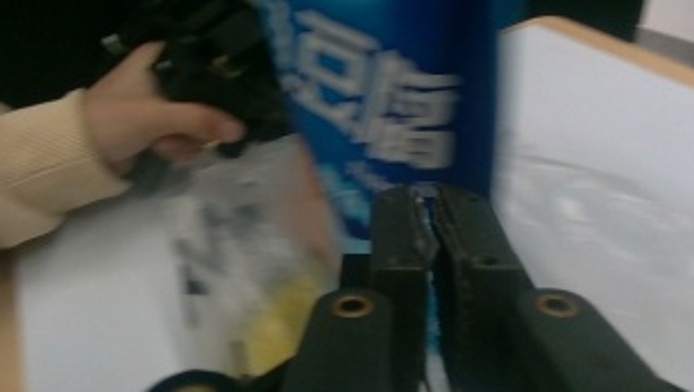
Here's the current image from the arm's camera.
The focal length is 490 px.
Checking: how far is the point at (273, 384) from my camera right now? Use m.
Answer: About 0.062 meters.
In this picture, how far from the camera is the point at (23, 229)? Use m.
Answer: Close to 0.326 meters.
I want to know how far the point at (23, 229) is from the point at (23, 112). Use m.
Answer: About 0.074 meters.
